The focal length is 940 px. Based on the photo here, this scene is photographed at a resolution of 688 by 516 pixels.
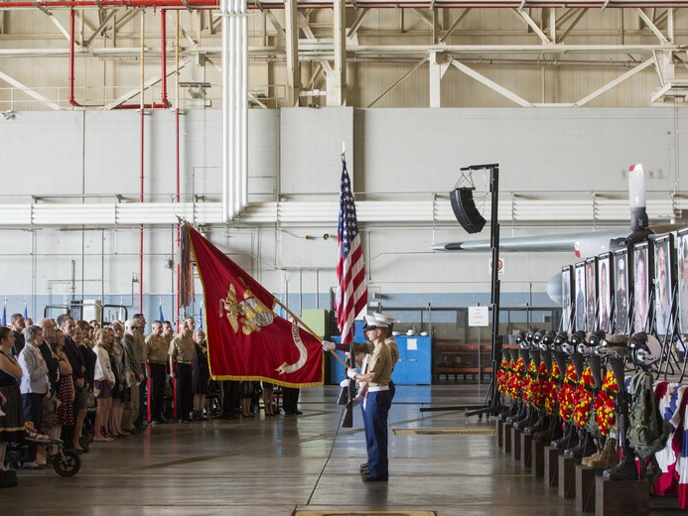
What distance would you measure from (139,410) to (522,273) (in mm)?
13770

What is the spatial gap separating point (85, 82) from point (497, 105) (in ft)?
39.5

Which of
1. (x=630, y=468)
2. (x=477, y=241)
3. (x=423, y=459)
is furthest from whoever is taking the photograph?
(x=477, y=241)

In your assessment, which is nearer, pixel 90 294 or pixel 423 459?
pixel 423 459

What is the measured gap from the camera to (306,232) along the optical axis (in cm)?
2574

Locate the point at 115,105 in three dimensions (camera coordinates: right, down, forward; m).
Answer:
(-6.39, -4.27, 26.57)

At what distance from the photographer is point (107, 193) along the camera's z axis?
85.1 feet

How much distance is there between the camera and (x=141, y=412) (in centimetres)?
1512

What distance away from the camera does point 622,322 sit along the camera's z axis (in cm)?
1283

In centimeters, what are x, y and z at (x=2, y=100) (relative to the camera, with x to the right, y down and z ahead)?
(-958, -441, 2667)

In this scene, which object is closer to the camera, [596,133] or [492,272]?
[492,272]

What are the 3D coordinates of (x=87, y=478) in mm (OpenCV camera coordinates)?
(-2732, 2356, 10127)

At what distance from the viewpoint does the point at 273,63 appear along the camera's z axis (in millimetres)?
27540

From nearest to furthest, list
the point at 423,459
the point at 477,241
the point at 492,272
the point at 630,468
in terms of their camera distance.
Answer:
the point at 630,468 < the point at 423,459 < the point at 492,272 < the point at 477,241

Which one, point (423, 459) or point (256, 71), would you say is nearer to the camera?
point (423, 459)

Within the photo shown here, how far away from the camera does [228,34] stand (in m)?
23.4

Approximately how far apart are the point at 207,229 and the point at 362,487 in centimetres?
1718

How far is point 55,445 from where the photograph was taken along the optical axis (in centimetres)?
1025

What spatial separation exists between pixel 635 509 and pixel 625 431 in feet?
2.01

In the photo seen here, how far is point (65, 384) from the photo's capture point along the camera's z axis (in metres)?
11.4

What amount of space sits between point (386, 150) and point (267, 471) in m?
16.4

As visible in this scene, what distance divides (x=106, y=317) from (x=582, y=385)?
19.5 meters

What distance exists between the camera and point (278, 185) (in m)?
25.7
